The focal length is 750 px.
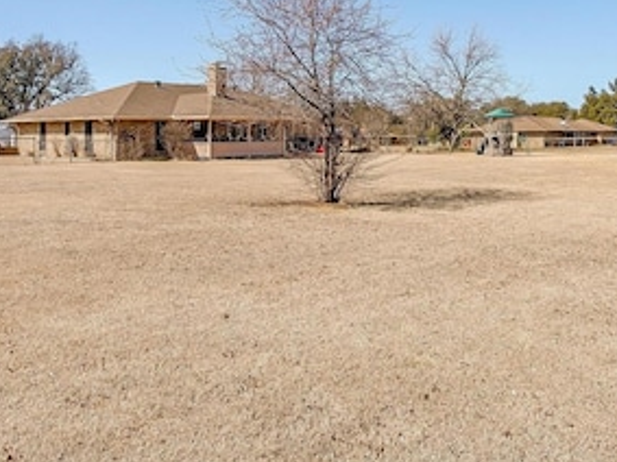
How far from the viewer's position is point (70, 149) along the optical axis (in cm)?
4186

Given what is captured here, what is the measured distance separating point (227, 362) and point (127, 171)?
25653 millimetres

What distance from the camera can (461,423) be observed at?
4.36m

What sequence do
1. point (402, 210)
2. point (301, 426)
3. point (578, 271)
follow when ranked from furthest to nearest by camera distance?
point (402, 210)
point (578, 271)
point (301, 426)

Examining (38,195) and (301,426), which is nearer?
(301,426)

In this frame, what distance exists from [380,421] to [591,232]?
877cm

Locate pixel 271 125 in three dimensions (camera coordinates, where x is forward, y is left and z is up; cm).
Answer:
(1558, 78, 222)

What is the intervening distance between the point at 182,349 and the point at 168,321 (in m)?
0.85

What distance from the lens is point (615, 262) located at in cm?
934

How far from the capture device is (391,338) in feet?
19.7

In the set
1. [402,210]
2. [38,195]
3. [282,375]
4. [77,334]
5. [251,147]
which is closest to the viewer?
[282,375]

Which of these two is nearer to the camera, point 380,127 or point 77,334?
point 77,334

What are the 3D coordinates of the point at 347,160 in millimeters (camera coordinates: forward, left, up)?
(16177, -837, 1550)

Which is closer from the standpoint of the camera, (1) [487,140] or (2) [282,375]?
(2) [282,375]

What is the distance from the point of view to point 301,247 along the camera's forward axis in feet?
34.5

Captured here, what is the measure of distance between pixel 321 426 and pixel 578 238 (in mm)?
8129

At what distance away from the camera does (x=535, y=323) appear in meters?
6.48

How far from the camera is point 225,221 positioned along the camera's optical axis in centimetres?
1345

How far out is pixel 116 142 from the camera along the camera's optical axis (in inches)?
1571

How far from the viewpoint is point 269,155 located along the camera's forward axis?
42.5 meters

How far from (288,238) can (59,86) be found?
5825 centimetres

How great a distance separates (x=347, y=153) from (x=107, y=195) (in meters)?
6.31

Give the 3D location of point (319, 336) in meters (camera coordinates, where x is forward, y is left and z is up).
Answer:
(6.05, -0.08, -0.81)
